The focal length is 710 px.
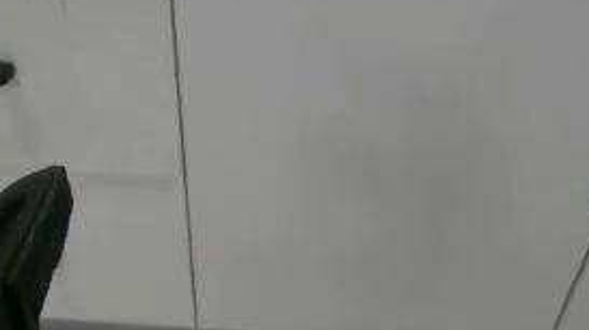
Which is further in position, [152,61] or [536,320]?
[536,320]

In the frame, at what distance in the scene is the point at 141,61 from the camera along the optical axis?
0.58 meters

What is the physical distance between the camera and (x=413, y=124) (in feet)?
1.97

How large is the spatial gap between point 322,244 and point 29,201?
57.5cm

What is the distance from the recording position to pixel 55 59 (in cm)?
58.5

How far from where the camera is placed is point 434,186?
63.7 cm

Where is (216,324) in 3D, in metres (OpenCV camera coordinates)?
(-0.085, 0.175, 0.759)

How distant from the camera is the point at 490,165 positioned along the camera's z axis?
0.62m

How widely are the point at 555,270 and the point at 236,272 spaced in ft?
1.05

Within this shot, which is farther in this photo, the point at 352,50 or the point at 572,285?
the point at 572,285

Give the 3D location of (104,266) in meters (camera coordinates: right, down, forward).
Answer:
(-0.195, 0.105, 0.719)

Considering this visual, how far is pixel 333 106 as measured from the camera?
594 millimetres

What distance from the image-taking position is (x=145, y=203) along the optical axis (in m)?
0.67

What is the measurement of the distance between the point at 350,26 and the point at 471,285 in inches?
12.08

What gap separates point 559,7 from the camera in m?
0.54

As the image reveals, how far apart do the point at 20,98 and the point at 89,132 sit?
2.50 inches

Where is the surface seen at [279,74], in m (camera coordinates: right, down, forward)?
(-0.012, -0.072, 0.580)

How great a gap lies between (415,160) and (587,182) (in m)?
0.16

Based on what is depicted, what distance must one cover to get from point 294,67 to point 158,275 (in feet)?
0.91

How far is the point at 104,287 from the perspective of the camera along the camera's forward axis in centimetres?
73.8
